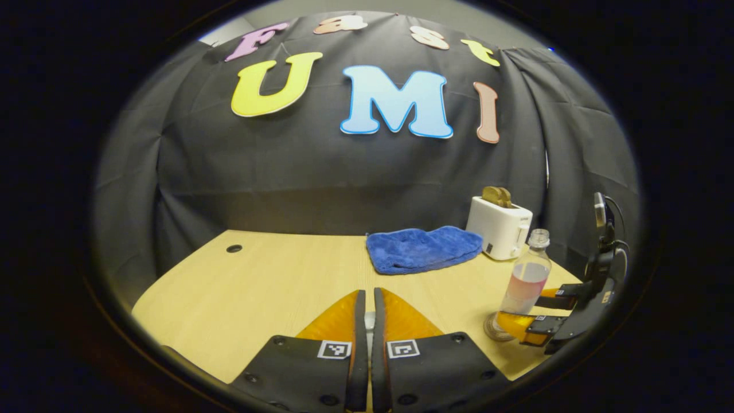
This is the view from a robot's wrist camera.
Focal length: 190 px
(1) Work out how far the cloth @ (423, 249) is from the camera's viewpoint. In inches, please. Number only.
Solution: 19.8
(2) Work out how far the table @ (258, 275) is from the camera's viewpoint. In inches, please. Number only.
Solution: 15.2
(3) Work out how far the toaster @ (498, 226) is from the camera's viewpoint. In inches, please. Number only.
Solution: 17.0
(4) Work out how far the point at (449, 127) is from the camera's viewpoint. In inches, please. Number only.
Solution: 20.9
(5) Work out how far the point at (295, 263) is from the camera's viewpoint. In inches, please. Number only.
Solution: 18.3
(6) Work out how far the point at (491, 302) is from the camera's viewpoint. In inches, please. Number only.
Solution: 11.1
